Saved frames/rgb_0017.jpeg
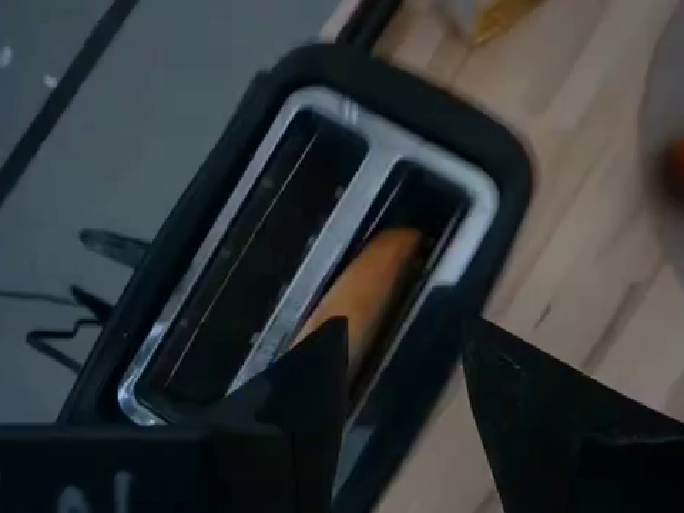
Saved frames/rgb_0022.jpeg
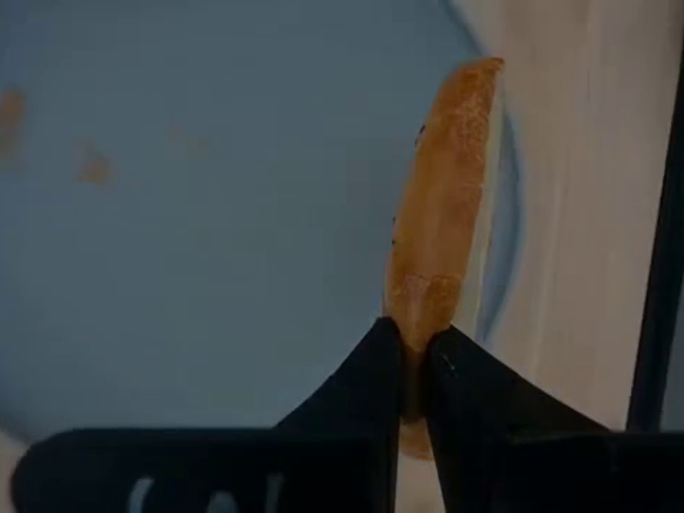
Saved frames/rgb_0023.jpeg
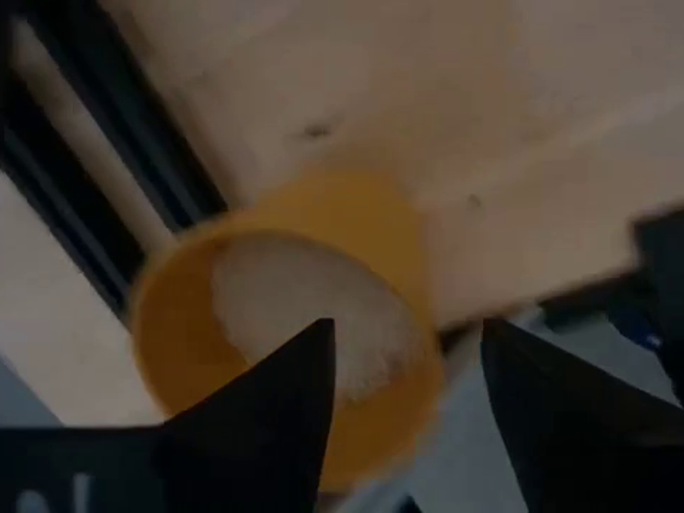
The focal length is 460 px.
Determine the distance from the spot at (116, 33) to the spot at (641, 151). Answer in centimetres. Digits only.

21.7

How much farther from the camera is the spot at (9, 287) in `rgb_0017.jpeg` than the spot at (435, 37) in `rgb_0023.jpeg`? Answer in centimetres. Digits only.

108.8

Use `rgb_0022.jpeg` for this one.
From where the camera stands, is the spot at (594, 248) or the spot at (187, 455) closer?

spot at (187, 455)

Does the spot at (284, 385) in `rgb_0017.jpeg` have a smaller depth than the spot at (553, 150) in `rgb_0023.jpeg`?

yes

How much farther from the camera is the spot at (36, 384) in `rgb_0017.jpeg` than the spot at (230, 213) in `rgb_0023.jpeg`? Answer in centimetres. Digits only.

99.8

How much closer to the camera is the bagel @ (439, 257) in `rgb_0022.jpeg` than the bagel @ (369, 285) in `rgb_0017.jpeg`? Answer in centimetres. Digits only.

6.6

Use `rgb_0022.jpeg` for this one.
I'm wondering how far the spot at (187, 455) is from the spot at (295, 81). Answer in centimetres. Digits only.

20.5

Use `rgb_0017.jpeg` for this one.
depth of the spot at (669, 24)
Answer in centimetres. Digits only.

30.2

